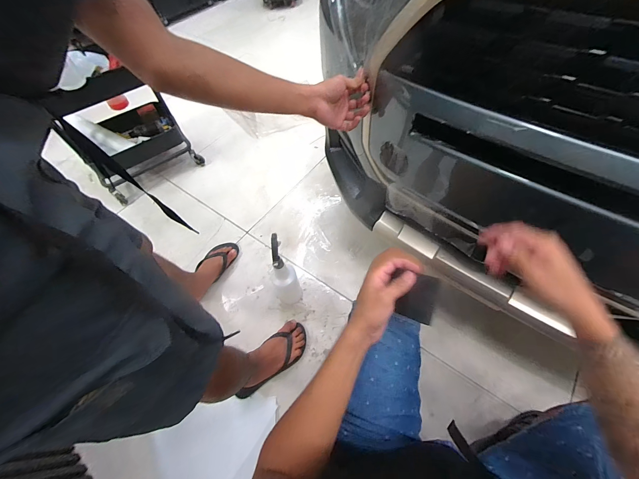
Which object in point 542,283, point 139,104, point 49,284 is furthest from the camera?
point 139,104

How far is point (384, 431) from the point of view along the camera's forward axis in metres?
0.43

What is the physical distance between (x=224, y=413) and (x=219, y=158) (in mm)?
1262

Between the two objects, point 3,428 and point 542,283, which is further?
point 542,283

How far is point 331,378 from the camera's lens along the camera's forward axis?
1.186ft

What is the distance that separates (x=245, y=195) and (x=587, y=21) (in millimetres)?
1288

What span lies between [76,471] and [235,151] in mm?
1441

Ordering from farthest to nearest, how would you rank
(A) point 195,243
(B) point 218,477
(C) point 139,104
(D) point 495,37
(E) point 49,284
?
(C) point 139,104, (A) point 195,243, (B) point 218,477, (D) point 495,37, (E) point 49,284

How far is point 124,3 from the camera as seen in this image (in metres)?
0.35

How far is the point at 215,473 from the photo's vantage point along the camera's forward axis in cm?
85.3

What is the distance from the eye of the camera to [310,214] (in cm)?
127.9

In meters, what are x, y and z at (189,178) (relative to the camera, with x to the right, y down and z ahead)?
(-0.697, -0.326, 1.482)

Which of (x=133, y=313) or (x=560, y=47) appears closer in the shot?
(x=133, y=313)

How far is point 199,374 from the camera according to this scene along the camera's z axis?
0.35 metres

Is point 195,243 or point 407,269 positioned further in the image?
point 195,243

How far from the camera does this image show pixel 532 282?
0.32 metres

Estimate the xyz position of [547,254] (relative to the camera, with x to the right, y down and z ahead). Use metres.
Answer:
(0.264, 0.017, 0.319)

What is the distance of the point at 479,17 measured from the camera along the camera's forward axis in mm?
384

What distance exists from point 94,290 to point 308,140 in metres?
1.55

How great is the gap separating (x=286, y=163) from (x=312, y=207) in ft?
1.26

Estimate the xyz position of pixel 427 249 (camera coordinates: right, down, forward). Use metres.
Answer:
(0.295, 0.027, 0.754)

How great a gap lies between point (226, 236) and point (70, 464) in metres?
0.83

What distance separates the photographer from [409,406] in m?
0.47
